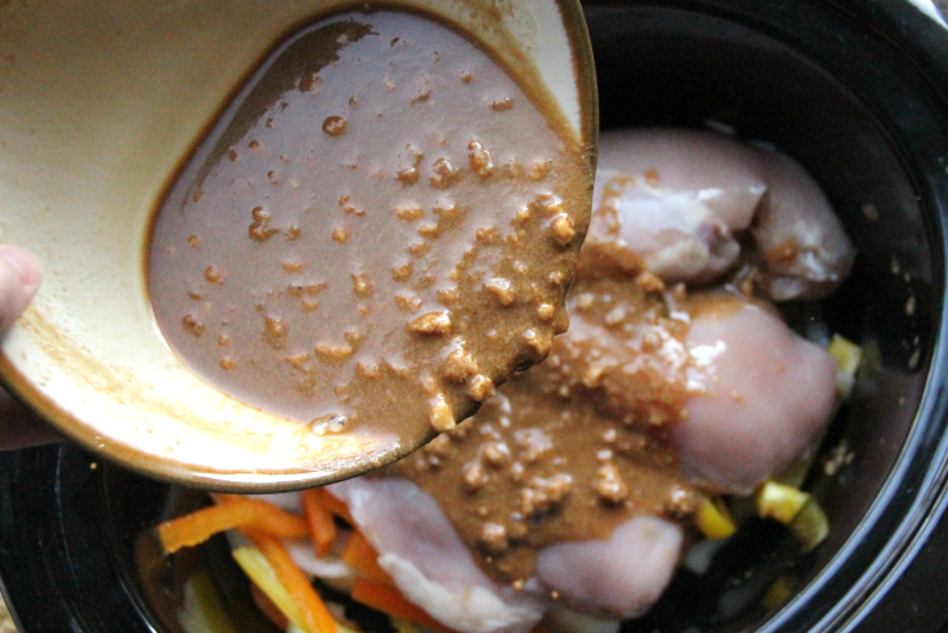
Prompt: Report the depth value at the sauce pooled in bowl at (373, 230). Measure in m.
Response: 0.278 metres.

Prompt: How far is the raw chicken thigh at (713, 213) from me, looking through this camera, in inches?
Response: 14.5 inches.

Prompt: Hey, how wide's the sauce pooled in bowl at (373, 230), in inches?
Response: 4.7 inches.

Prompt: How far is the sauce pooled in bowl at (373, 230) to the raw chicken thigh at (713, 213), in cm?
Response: 14.5 centimetres.

